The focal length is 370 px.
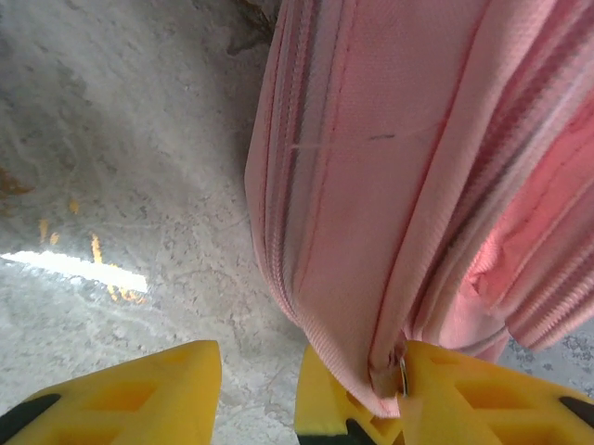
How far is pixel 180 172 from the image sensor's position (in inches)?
4.51

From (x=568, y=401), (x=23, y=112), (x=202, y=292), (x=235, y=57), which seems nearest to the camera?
(x=568, y=401)

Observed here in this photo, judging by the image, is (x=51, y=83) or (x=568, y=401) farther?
(x=51, y=83)

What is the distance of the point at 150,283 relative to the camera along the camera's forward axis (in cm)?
12.7

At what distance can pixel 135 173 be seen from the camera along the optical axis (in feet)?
0.347

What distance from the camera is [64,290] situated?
0.108 metres

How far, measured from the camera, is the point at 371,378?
0.096 meters

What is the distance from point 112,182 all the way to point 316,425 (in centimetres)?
11.7

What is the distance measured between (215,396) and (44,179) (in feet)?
0.229

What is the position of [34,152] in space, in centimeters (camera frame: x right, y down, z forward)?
(-6.5, -1.7, 8.8)

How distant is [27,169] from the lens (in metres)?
0.088

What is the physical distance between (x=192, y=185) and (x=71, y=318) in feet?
0.185

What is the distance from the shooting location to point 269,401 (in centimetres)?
22.0

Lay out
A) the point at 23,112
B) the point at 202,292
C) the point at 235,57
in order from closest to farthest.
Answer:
the point at 23,112
the point at 235,57
the point at 202,292

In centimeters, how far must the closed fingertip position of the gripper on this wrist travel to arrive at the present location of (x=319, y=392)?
6.6

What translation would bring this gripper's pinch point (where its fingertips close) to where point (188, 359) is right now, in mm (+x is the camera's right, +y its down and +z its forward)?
(-26, -6, -15)

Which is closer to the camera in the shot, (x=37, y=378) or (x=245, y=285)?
(x=37, y=378)

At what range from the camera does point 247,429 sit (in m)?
0.219

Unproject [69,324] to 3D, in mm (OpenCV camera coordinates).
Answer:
(-74, 32, 114)

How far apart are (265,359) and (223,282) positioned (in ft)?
0.227

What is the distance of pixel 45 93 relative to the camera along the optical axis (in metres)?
0.084

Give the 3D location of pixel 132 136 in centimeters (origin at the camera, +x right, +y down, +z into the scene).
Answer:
(-4.7, -2.4, 10.0)

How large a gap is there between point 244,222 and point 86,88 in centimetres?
6.9

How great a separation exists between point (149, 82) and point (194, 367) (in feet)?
0.241

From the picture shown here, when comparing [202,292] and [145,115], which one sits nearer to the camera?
[145,115]

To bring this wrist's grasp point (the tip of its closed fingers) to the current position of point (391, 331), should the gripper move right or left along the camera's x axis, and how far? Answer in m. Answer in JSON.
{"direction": "right", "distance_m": 0.020}

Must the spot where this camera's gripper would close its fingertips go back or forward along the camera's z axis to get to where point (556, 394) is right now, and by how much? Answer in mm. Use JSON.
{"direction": "back", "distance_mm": 30}
